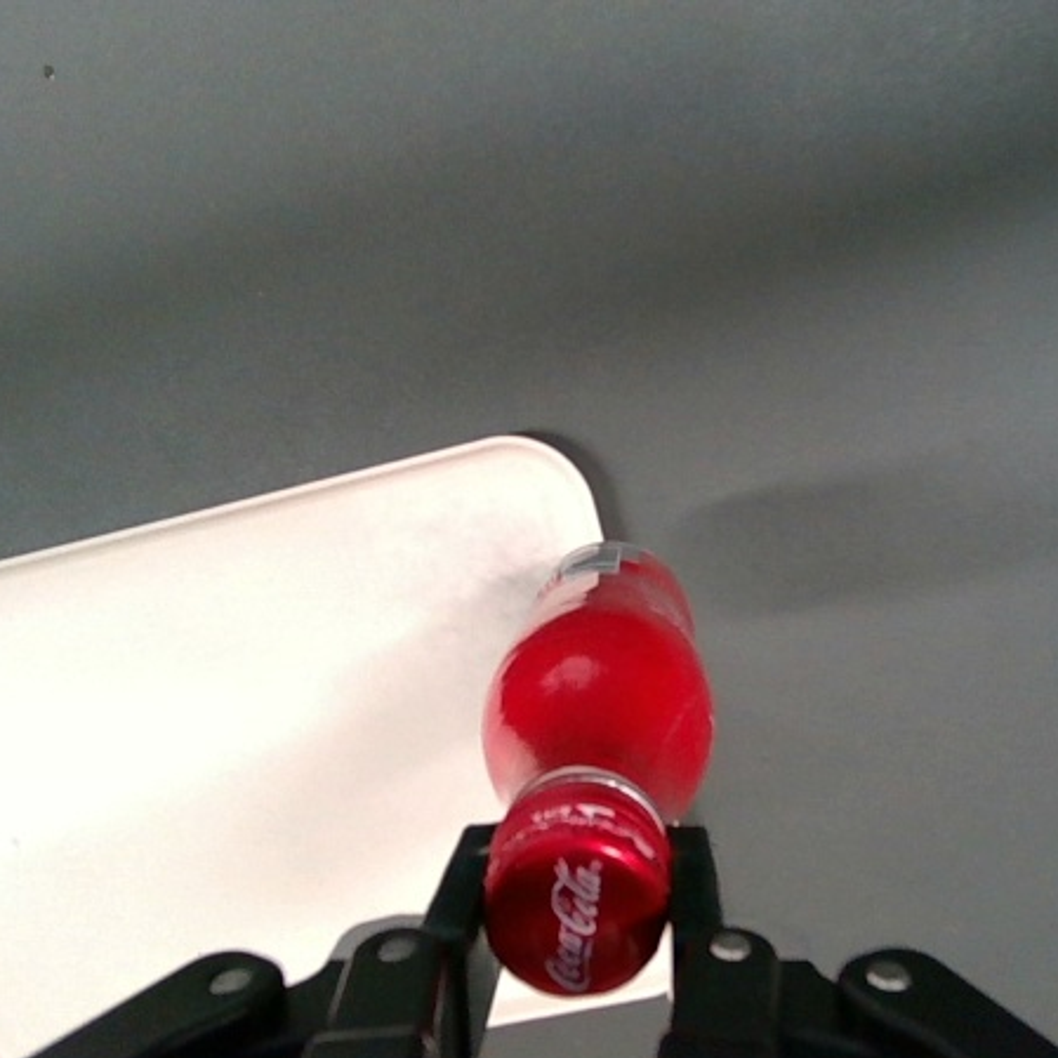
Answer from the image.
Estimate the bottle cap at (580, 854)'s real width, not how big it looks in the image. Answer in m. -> 0.025
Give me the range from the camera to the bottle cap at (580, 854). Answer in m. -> 0.123
